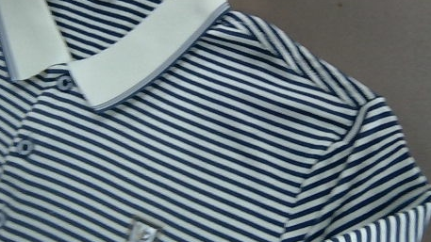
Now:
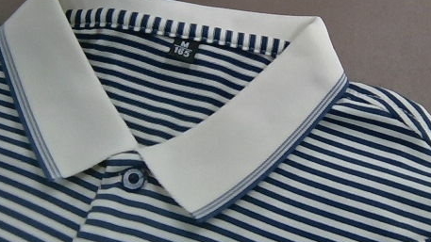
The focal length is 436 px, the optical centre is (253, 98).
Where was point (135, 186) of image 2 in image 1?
[65, 88]
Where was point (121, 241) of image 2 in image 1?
[51, 123]
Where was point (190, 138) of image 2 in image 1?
[103, 55]
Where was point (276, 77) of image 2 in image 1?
[170, 8]
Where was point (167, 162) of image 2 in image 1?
[85, 72]
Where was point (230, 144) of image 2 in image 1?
[131, 59]
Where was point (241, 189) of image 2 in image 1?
[132, 92]
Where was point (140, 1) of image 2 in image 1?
out of view
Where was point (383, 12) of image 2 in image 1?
out of view
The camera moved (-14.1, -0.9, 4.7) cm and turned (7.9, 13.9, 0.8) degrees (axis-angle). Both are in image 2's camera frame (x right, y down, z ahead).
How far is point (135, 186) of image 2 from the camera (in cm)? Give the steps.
Match in image 1: (65, 88)
Lens distortion: small
Corrected for the turn = (65, 88) rotated by (-7.9, -13.9, -0.8) degrees = (-80, 156)
Shift in x = -80 − 135 = -215 px
Pixels from centre = -80 − 253 = -333 px
Depth = (focal length × move right − pixels from centre × move ahead) / shift = (436 × (-14.1) − (-333) × 4.7) / (-215) = (-6147.6 − (-1565.1)) / (-215) = -4582.5 / (-215) = 21.3 cm
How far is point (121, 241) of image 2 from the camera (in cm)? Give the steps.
Match in image 1: (51, 123)
Lens distortion: small
Corrected for the turn = (51, 123) rotated by (-7.9, -13.9, -0.8) degrees = (-102, 198)
Shift in x = -102 − 121 = -223 px
Pixels from centre = -102 − 253 = -355 px
Depth = (focal length × move right − pixels from centre × move ahead) / shift = (436 × (-14.1) − (-355) × 4.7) / (-223) = (-6147.6 − (-1668.5)) / (-223) = -4479.1 / (-223) = 20.1 cm
